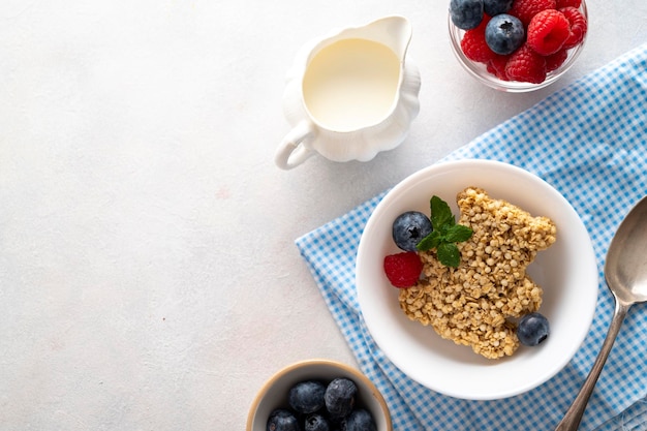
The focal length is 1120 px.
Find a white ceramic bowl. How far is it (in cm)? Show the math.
Position in the image: (546, 270)
Endpoints: (358, 262), (593, 307)
Span in the image = √((593 - 358)² + (307 - 262)²) = 239 px
Real span ≈ 12.8 cm
Depth = focal length × real span / span in the image = 1120 × 12.8 / 239 = 60.0 cm
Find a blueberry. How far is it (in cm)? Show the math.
Position in the image: (504, 34)
Endpoints: (499, 53), (510, 14)
Span in the image = √((510 - 499)² + (53 - 14)²) = 41 px
Real span ≈ 2.1 cm
Depth = focal length × real span / span in the image = 1120 × 2.1 / 41 = 57.4 cm
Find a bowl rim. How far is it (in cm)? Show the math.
Position in the image: (585, 281)
Endpoints: (358, 252), (595, 310)
Span in the image = √((595 - 358)² + (310 - 252)²) = 244 px
Real span ≈ 12.8 cm
Depth = focal length × real span / span in the image = 1120 × 12.8 / 244 = 58.8 cm
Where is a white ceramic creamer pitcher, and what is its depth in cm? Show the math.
Position in the image: (350, 94)
Endpoints: (284, 168), (410, 26)
Span in the image = √((410 - 284)² + (168 - 26)²) = 190 px
Real span ≈ 10.6 cm
Depth = focal length × real span / span in the image = 1120 × 10.6 / 190 = 62.5 cm
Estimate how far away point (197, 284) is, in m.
0.669
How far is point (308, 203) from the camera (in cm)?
66.7
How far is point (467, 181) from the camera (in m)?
0.606
